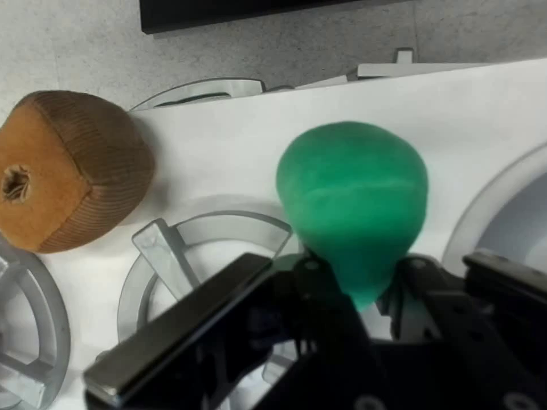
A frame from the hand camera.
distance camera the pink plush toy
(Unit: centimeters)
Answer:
not visible
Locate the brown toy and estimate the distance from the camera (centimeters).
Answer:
(60, 165), 18.4 centimeters
